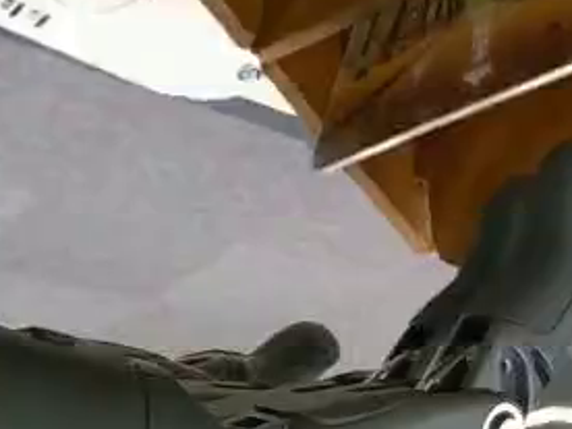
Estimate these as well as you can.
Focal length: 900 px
Question: I need to know which of the surface at (226, 1) and the surface at (401, 108) is farther from the camera.
Answer: the surface at (226, 1)

Question: Compute the norm of the vector from the surface at (405, 94) to the surface at (369, 79). [centimetres] No need to be exact.
Answer: about 1 centimetre

Question: What is the distance between the camera and the surface at (284, 36) (centimetres)? No need to be exact.
Answer: about 16 centimetres

Question: In the actual world, the surface at (430, 17) is how far from the surface at (226, 1) (centimetres)? No need to be exact.
Answer: about 4 centimetres

Question: Which one is farther, camera-wise: the surface at (430, 17) or the surface at (444, 160)?
Answer: the surface at (444, 160)

Question: Measure the surface at (401, 108) to the surface at (444, 160), straight line. [centimetres] No need to be exact.
Answer: about 6 centimetres

Question: What distance is the surface at (369, 79) from the camera at (centimetres)? No need to be exact.
Answer: about 14 centimetres

